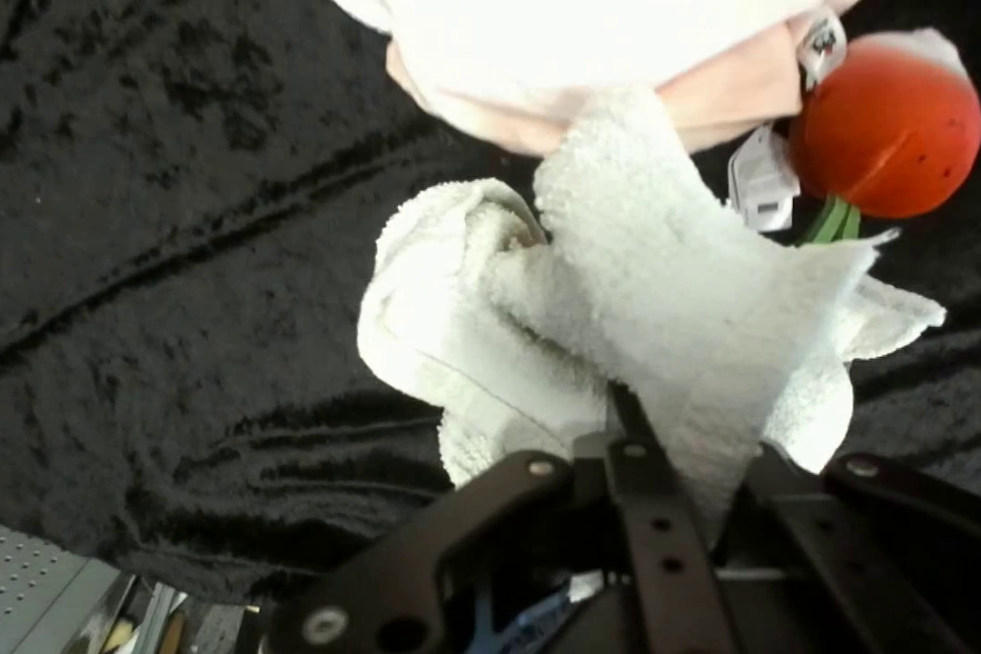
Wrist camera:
- Within the frame, could more equal-width items be lined up side by side to the right of the plush red radish than to its left?
= no
- Which image direction, left or right, takes a centred tool away from the plush red radish?
= left
